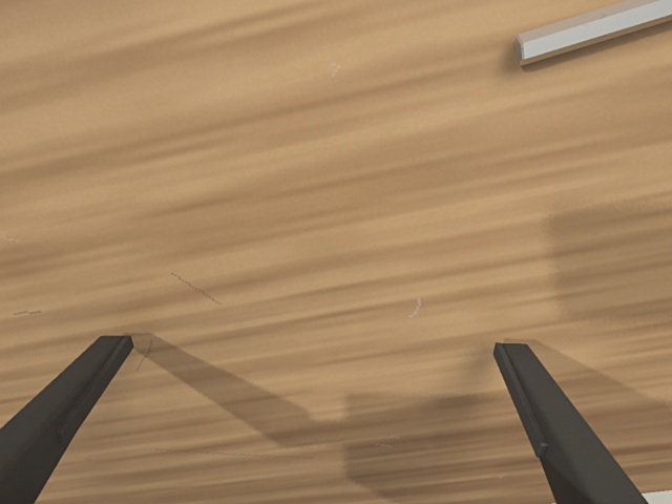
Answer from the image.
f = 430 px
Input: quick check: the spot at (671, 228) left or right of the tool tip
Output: Easy: right.
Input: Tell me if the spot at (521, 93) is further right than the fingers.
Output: yes
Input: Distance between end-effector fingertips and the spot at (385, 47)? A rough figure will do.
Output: I'd put it at 7 cm.
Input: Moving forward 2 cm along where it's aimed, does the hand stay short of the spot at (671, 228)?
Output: no
